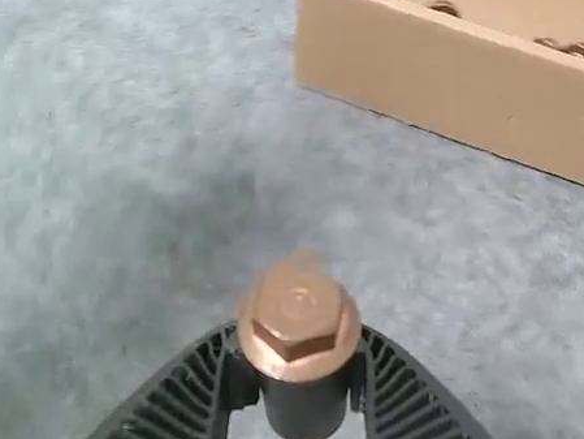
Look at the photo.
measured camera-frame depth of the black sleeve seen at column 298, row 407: 4.6 inches
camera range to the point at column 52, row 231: 10.8 inches
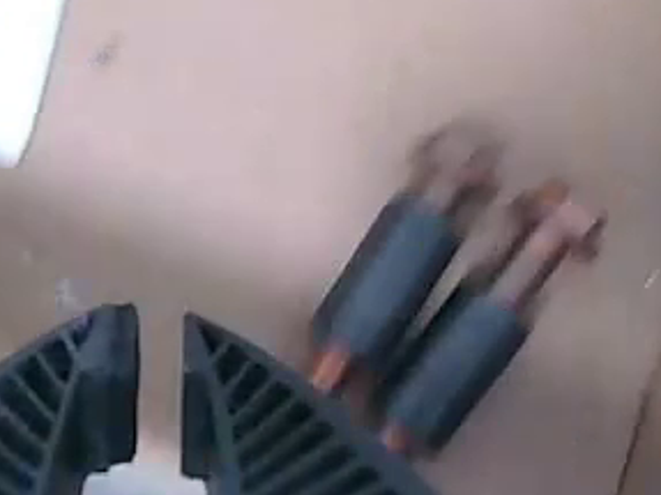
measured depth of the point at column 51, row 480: 4.0 inches
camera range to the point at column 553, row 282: 9.3 inches
